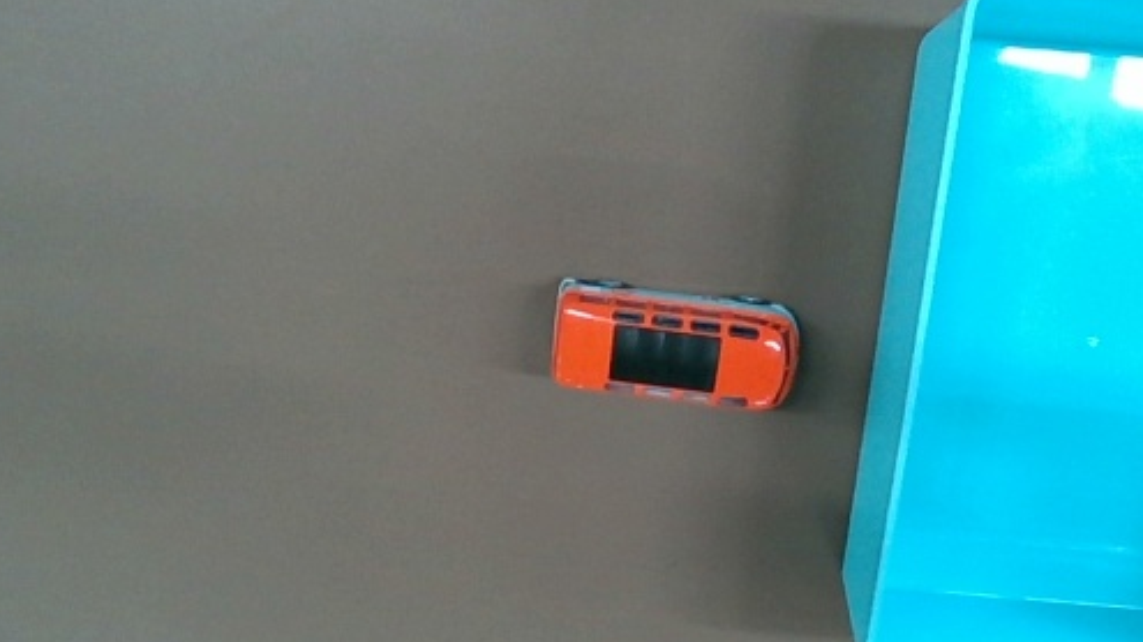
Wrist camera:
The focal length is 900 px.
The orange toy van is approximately 50 mm in width.
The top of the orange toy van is 56 mm above the table.
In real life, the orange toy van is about 117 mm long.
